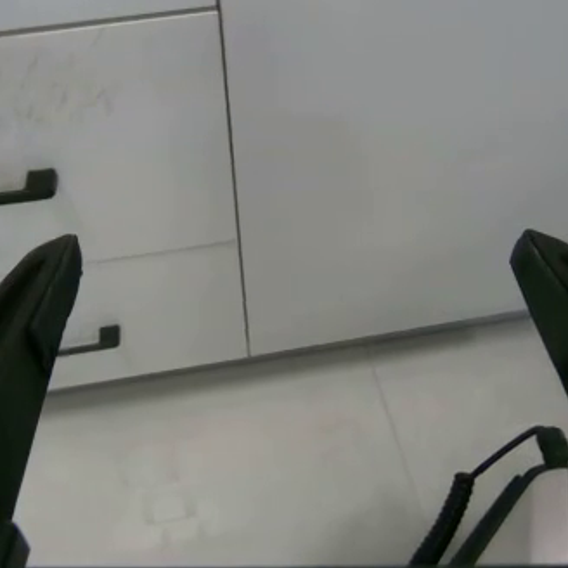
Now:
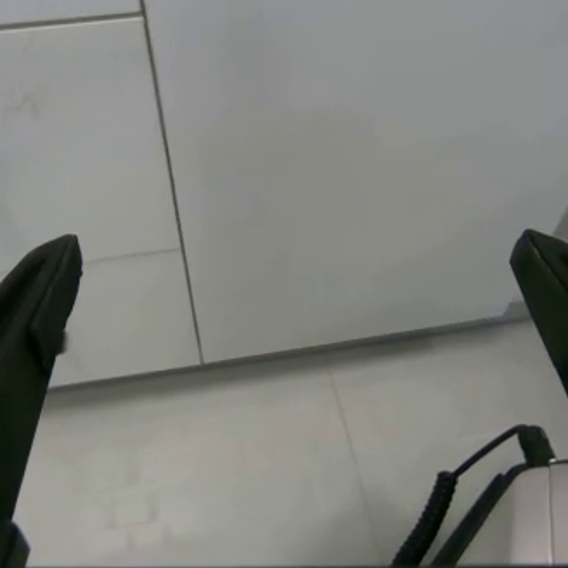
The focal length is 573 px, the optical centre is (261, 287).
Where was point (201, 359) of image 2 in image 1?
[248, 352]
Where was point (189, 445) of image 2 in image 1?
[235, 438]
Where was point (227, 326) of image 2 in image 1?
[276, 318]
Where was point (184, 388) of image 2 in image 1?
[227, 383]
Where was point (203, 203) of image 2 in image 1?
[261, 195]
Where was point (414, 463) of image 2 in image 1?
[460, 454]
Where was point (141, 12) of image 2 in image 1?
[216, 7]
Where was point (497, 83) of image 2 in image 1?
[555, 71]
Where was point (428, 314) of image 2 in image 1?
[473, 305]
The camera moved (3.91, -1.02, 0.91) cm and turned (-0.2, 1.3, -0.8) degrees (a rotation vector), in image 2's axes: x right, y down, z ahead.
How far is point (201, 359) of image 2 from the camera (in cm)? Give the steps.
In image 1: (248, 352)
Lens distortion: small
Corrected for the turn = (248, 352) rotated by (0.2, -1.3, 0.8) degrees = (234, 350)
Shift in x = 234 - 201 = 33 px
Pixels from centre = 234 - 261 = -27 px
Depth = (focal length * move right - pixels from centre * move ahead) / shift = (573 * 3.91 - (-27) * 0.91) / 33 = (2240.43 - (-24.57)) / 33 = 2265 / 33 = 68.6 cm
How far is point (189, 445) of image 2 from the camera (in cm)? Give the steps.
In image 1: (235, 438)
Lens distortion: small
Corrected for the turn = (235, 438) rotated by (0.2, -1.3, 0.8) degrees = (220, 436)
Shift in x = 220 - 189 = 31 px
Pixels from centre = 220 - 261 = -41 px
Depth = (focal length * move right - pixels from centre * move ahead) / shift = (573 * 3.91 - (-41) * 0.91) / 31 = (2240.43 - (-37.31)) / 31 = 2277.74 / 31 = 73.5 cm
